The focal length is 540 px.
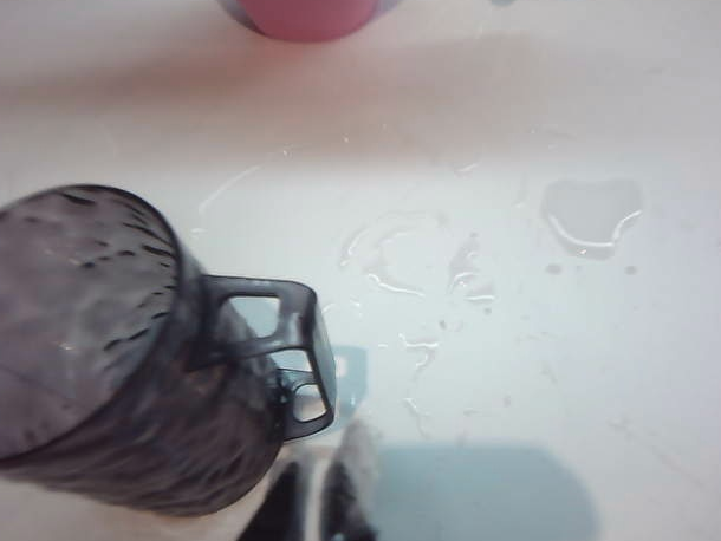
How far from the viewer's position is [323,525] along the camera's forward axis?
19.2cm

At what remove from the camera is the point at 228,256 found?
0.850 ft

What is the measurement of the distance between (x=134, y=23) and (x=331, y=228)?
0.792ft

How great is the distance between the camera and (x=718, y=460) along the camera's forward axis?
0.590 ft

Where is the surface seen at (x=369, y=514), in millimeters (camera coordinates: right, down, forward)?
(3, 86, 191)

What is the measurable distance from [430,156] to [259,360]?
0.145 m

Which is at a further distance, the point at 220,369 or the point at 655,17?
the point at 655,17

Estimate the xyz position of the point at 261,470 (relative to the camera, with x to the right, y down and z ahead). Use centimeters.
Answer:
(-3.6, 7.3, 19.9)

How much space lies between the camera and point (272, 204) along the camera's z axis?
0.889 ft

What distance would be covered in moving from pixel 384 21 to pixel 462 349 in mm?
219

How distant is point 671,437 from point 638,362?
2.8 centimetres

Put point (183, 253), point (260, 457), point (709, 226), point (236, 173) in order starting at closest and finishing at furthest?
1. point (183, 253)
2. point (260, 457)
3. point (709, 226)
4. point (236, 173)

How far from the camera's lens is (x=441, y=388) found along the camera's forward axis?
0.209m

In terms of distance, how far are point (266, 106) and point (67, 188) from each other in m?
0.174

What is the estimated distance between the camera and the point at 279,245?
10.12 inches

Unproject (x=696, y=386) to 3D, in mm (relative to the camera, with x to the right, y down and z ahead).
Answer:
(120, 42, 193)

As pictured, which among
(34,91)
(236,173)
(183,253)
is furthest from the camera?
(34,91)

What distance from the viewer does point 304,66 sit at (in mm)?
321

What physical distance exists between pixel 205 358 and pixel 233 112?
21.2 cm

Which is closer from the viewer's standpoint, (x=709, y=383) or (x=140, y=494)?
(x=140, y=494)

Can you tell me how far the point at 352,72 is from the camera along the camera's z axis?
12.24 inches

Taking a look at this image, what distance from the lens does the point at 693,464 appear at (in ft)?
0.592

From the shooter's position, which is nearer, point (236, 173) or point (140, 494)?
point (140, 494)
